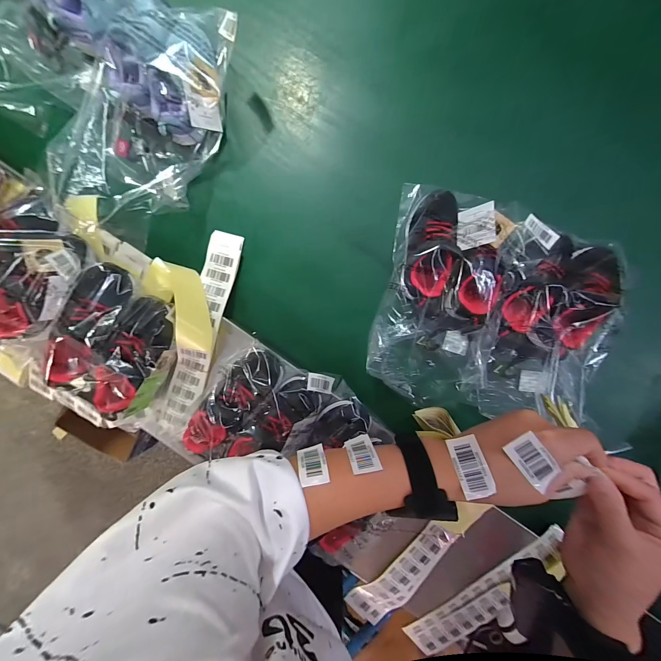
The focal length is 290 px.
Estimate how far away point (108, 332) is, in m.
0.388
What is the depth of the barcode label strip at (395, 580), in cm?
50.2
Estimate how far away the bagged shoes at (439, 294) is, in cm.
43.8
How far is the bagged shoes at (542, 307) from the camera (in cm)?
42.0
